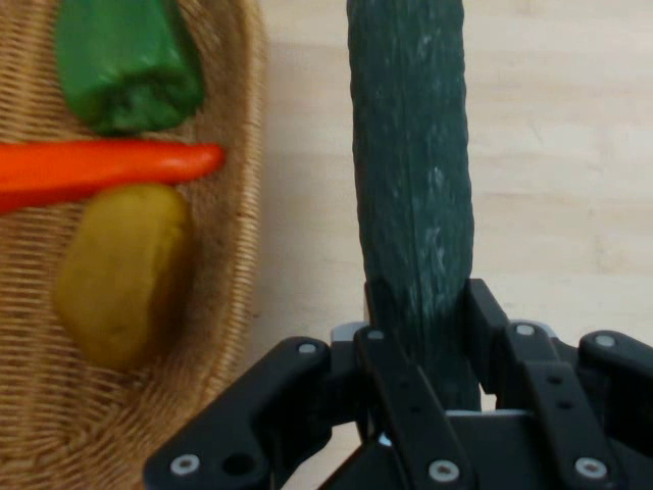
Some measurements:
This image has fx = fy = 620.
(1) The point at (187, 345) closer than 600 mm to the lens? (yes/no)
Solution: Yes
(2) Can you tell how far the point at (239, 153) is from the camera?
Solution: 307 mm
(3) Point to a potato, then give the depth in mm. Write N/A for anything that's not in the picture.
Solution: (122, 271), 283 mm
